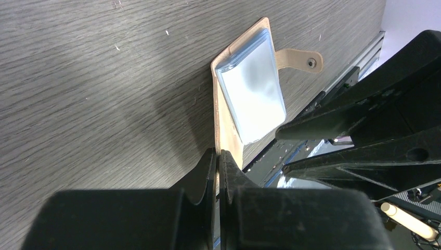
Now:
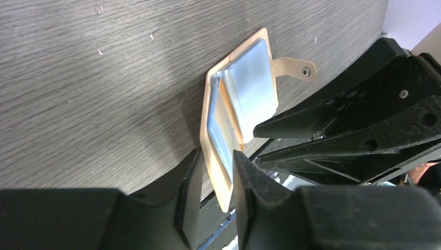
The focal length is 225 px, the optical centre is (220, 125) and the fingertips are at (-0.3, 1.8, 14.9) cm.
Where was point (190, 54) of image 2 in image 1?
[203, 51]
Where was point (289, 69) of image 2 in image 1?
[292, 61]
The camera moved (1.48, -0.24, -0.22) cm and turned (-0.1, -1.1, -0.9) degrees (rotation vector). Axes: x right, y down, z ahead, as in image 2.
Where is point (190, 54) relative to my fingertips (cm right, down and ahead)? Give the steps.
In image 1: (203, 51)
Lens distortion: small
Without the rotation = (203, 51) rotated by (0.1, 1.1, 0.9) degrees = (208, 50)
Parallax in x = 208 − 190 = 18 px
Pixels from centre = 208 − 220 = -12 px
Depth = (focal length × move right − pixels from centre × move ahead) ÷ parallax = (225 × 1.48 − (-12) × (-0.22)) ÷ 18 = (333 − 2.64) ÷ 18 = 330.36 ÷ 18 = 18.4 cm
Right of the camera = (x − centre x) × depth ÷ focal length = (190 − 220) × 18.4 ÷ 225 = -2.5 cm
Down from the camera = (y − centre y) × depth ÷ focal length = (54 − 125) × 18.4 ÷ 225 = -5.8 cm
From the fingertips = (right, down, depth) − fingertips = (-2.5, -5.8, 18.4) − (-0.3, 1.8, 14.9) = (-2.2, -7.6, 3.5) cm
If I closed now, would that point be between the fingertips? no
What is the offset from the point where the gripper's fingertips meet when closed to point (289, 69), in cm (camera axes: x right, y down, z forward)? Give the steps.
In image 1: (292, 61)
Lens distortion: small
Without the rotation = (292, 61) rotated by (0.1, 1.1, 0.9) degrees = (298, 61)
Parallax in x = 298 − 289 = 9 px, too small to triangulate
Depth by eye ≈ 23.7 cm
Right of the camera = (x − centre x) × depth ÷ focal length = (289 − 220) × 23.7 ÷ 225 = 7.3 cm
Down from the camera = (y − centre y) × depth ÷ focal length = (69 − 125) × 23.7 ÷ 225 = -5.9 cm
From the fingertips = (right, down, depth) − fingertips = (7.3, -5.9, 23.7) − (-0.3, 1.8, 14.9) = (7.6, -7.7, 8.8) cm
If I closed now, would that point be between the fingertips? no
